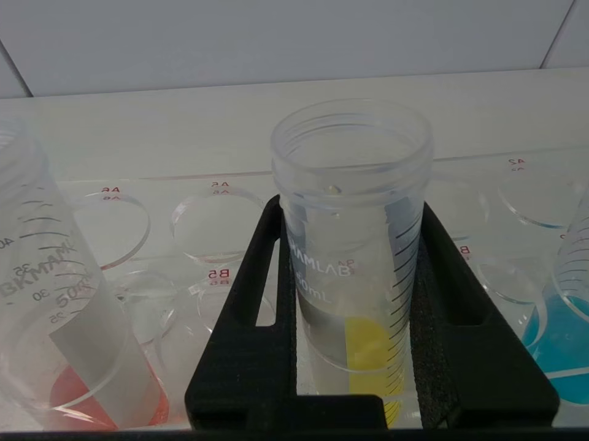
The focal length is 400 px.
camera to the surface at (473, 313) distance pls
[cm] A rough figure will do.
About 8 centimeters.
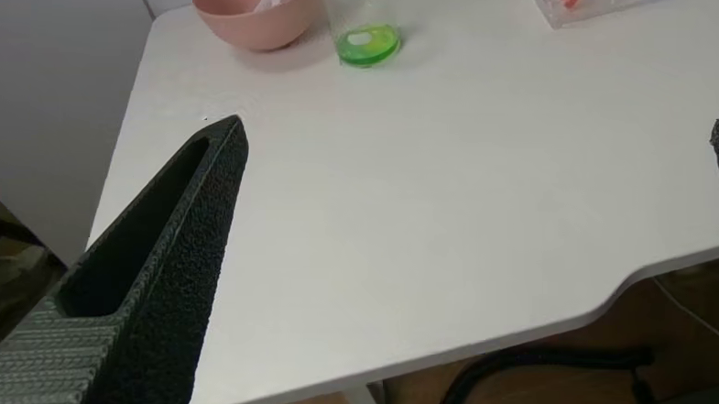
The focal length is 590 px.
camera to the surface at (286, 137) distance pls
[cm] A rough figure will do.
About 61 centimeters.
